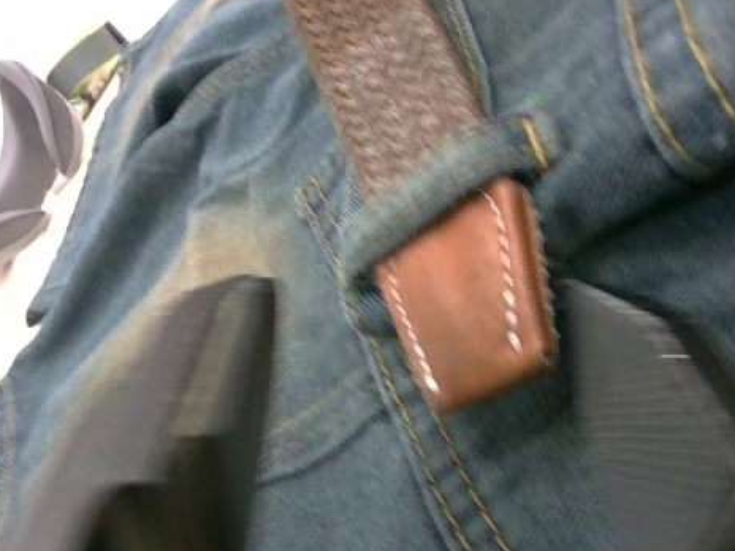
true distance the spot at pixel column 114, row 244 to the spot at pixel column 143, row 262 = 1.6 cm.
camera depth of the spot at pixel column 618, row 377 = 8.4 cm.
the spot at pixel column 232, row 117 camera range = 20.1 cm.
depth to the spot at pixel column 114, row 244 = 25.6 cm.
